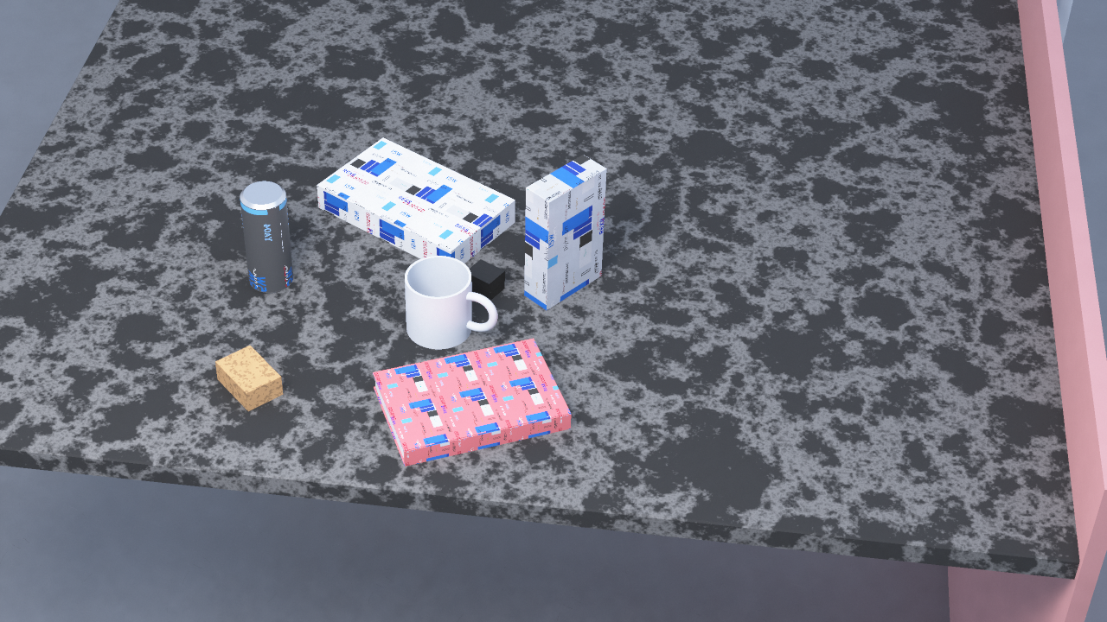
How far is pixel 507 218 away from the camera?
238.6 cm

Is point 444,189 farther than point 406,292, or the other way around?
point 444,189

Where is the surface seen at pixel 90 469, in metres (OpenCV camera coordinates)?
(-0.506, 0.173, 2.095)

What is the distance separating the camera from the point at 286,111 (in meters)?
2.577

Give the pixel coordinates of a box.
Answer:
(249, 377)

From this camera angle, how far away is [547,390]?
2.144 m

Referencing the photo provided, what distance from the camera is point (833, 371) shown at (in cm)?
221.3

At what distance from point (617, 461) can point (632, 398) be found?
0.335ft

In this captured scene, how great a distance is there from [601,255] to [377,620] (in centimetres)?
84.2

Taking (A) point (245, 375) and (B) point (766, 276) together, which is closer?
(A) point (245, 375)

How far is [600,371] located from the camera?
2204mm

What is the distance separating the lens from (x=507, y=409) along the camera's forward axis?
2119mm

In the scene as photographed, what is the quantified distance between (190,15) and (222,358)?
77.1 cm

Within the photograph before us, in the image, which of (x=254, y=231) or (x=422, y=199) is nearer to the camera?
(x=254, y=231)

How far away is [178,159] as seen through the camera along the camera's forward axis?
2.492 m

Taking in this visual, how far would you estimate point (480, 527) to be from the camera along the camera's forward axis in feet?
9.921

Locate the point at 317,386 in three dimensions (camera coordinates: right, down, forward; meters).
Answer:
(-0.267, 0.086, 2.175)

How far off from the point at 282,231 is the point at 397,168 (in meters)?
0.236
